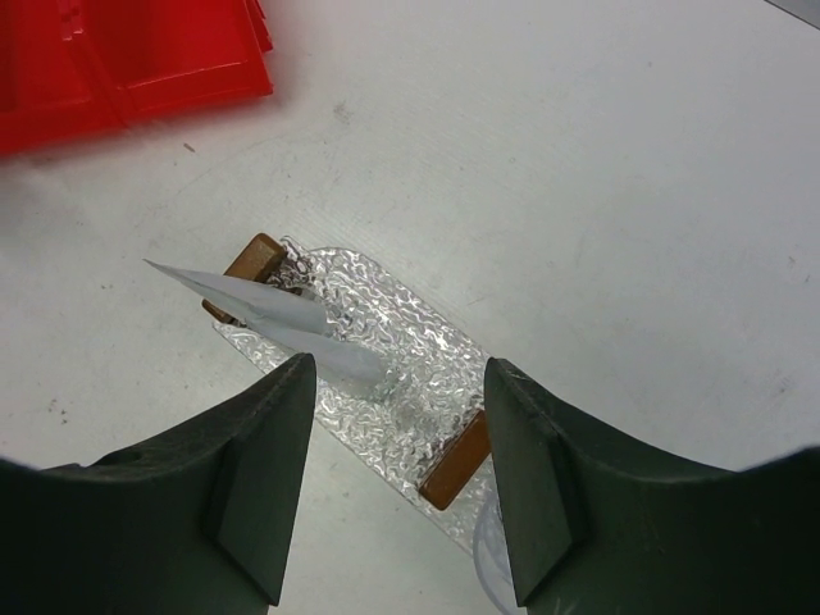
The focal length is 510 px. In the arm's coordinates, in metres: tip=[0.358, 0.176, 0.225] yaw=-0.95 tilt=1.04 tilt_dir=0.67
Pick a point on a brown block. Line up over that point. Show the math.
Brown block: at (465, 454)
Where the gripper would land: (428, 381)
Error right in the picture ≈ 0.025 m
Error up in the picture ≈ -0.041 m
Picture right, in the arm's axes = (cos(yaw), sin(yaw)) = (cos(-0.95), sin(-0.95)) = (0.582, -0.813)
Picture up, in the arm's axes = (-sin(yaw), cos(yaw)) = (0.813, 0.582)
Move = error right · picture right + error up · picture up = 0.025 · (0.582, -0.813) + (-0.041) · (0.813, 0.582) = (-0.019, -0.044) m
Goal = tip + move = (0.358, 0.176) + (-0.019, -0.044) = (0.339, 0.132) m
Distance to move = √((-0.019)² + (-0.044)²) = 0.048 m
Lined up to begin with (within 0.02 m)? 0.048 ≥ 0.02, so no
